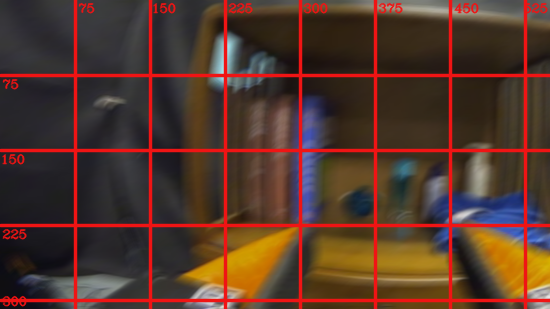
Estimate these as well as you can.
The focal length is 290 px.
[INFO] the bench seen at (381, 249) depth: 16.3 in.
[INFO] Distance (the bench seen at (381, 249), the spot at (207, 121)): 13.2 in.
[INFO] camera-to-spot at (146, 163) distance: 51.1 in.
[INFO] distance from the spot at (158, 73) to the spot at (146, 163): 18.0 in.
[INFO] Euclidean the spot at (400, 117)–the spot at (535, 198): 14.3 in.
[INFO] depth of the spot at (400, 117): 24.2 in.
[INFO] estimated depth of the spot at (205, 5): 44.5 in.
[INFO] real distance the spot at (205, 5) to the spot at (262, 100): 35.8 in.
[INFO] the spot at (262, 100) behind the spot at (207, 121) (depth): 4.8 in.
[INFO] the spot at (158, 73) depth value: 47.8 in.
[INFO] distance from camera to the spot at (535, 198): 13.5 in.
